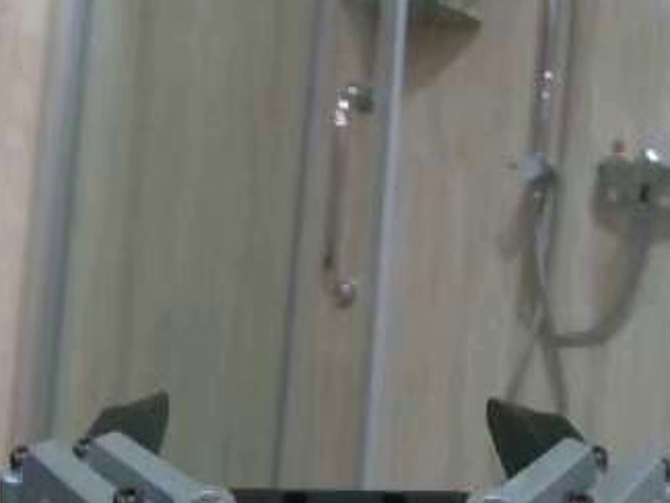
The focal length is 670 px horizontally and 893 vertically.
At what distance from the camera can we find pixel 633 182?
123.3 cm

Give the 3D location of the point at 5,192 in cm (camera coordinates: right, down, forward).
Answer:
(-40.9, -5.5, 80.7)

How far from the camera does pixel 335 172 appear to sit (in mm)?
645

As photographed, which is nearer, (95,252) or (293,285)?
(293,285)

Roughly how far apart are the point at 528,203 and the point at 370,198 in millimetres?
799

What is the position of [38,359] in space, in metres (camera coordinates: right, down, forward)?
(-0.377, 0.102, 0.839)

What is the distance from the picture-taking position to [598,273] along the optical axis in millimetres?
1315

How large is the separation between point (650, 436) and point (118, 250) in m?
0.969

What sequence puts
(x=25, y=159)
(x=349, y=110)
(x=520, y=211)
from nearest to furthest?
(x=349, y=110) → (x=25, y=159) → (x=520, y=211)

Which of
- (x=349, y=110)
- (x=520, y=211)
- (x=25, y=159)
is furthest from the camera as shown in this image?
(x=520, y=211)

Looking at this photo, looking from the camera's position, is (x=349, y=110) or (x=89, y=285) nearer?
(x=349, y=110)

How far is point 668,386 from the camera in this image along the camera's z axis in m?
1.252

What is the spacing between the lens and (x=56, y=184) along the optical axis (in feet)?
2.745

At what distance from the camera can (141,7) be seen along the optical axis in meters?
0.848

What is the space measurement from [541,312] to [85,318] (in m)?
0.881

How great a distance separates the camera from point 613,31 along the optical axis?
51.85 inches

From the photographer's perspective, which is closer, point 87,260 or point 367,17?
point 367,17

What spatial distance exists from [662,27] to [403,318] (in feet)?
2.182

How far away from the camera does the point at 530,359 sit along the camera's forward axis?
4.488 ft

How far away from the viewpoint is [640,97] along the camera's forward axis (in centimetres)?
129.3

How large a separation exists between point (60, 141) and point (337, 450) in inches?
18.29

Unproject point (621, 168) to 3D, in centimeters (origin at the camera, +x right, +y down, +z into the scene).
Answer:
(51.8, -11.6, 124.7)

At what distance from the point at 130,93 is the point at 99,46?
0.061 meters
